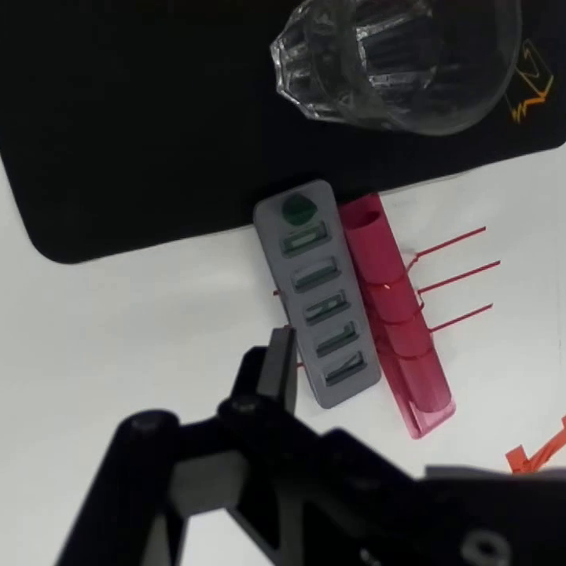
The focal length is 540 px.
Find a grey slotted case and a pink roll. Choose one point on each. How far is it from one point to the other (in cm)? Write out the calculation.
Grey slotted case: pixel (318, 294), depth: about 33.7 cm
Pink roll: pixel (394, 315), depth: about 35.0 cm
Offset across the image: about 5.1 cm
Depth offset = 35.0 - 33.7 = 1.3 cm
Straight-line distance = sqrt(offset across the image^2 + depth offset^2) = sqrt(5.1^2 + 1.3^2) = 5.3 cm
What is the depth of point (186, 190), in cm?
29.7
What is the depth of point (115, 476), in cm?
9.1
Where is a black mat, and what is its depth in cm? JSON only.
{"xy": [139, 119], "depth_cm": 27.9}
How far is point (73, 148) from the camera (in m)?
0.270
